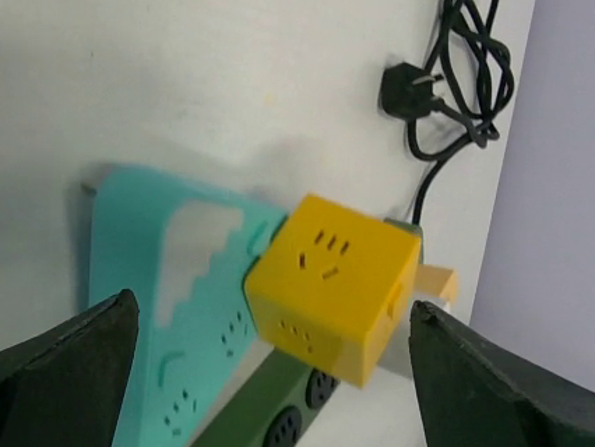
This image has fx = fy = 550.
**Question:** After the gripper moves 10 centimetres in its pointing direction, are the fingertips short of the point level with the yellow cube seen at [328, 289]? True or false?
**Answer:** False.

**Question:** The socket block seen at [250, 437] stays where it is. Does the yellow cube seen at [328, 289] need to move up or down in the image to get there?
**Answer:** Down.

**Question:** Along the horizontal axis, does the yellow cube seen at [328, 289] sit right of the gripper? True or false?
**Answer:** True.

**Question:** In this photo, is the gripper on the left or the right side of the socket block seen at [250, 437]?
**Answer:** Right.

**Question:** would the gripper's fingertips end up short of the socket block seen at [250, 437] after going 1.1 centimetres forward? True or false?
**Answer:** True.

